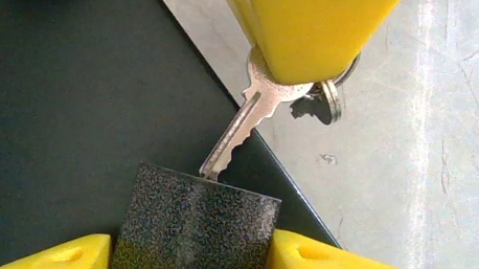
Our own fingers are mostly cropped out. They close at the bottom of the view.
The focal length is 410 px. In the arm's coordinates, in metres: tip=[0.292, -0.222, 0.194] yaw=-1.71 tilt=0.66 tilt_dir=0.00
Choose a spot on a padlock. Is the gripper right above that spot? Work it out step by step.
Padlock: pixel (195, 246)
Where the gripper would land: (189, 256)
Gap right in the picture ≈ 0.002 m
Gap up in the picture ≈ 0.004 m
Picture right, in the arm's axes = (cos(yaw), sin(yaw)) = (cos(-1.71), sin(-1.71)) = (-0.139, -0.990)
Picture up, in the arm's axes = (-sin(yaw), cos(yaw)) = (0.990, -0.139)
Move = gap right · picture right + gap up · picture up = 0.002 · (-0.139, -0.990) + 0.004 · (0.990, -0.139) = (0.004, -0.003) m
New position = tip + move = (0.292, -0.222) + (0.004, -0.003) = (0.296, -0.225) m
Length of the move = √(0.004² + (-0.003)²) = 0.005 m
Lined up (within 0.02 m)? 0.005 < 0.02, so yes
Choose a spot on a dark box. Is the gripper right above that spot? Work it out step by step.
Dark box: pixel (15, 89)
Where the gripper would land: (189, 256)
Gap right in the picture ≈ -0.044 m
Gap up in the picture ≈ 0.040 m
Picture right, in the arm's axes = (cos(yaw), sin(yaw)) = (cos(-1.71), sin(-1.71)) = (-0.139, -0.990)
Picture up, in the arm's axes = (-sin(yaw), cos(yaw)) = (0.990, -0.139)
Move = gap right · picture right + gap up · picture up = -0.044 · (-0.139, -0.990) + 0.040 · (0.990, -0.139) = (0.046, 0.038) m
New position = tip + move = (0.292, -0.222) + (0.046, 0.038) = (0.338, -0.184) m
Length of the move = √(0.046² + 0.038²) = 0.060 m
Lined up (within 0.02 m)? 0.060 ≥ 0.02, so no
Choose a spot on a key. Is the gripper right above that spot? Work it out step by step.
Key: pixel (240, 126)
Where the gripper would land: (189, 256)
Gap right in the picture ≈ 0.012 m
Gap up in the picture ≈ 0.029 m
Picture right, in the arm's axes = (cos(yaw), sin(yaw)) = (cos(-1.71), sin(-1.71)) = (-0.139, -0.990)
Picture up, in the arm's axes = (-sin(yaw), cos(yaw)) = (0.990, -0.139)
Move = gap right · picture right + gap up · picture up = 0.012 · (-0.139, -0.990) + 0.029 · (0.990, -0.139) = (0.027, -0.016) m
New position = tip + move = (0.292, -0.222) + (0.027, -0.016) = (0.319, -0.238) m
Length of the move = √(0.027² + (-0.016)²) = 0.031 m
Lined up (within 0.02 m)? 0.031 ≥ 0.02, so no
